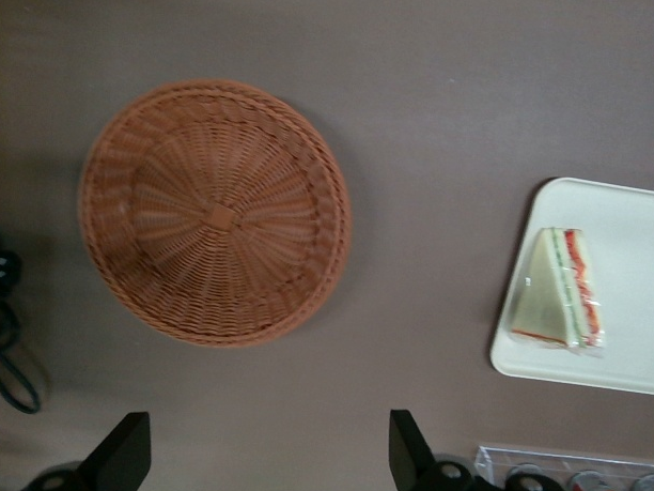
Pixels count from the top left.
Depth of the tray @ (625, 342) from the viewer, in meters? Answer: Estimated at 0.545 meters.
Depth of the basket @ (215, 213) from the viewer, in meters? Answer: Estimated at 0.484 meters.
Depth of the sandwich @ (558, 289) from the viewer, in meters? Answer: Estimated at 0.458 meters.
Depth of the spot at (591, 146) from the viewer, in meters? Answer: Estimated at 0.479 meters.
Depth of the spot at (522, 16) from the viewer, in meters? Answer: Estimated at 0.445 meters.
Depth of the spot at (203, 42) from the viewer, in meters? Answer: Estimated at 0.450 meters.
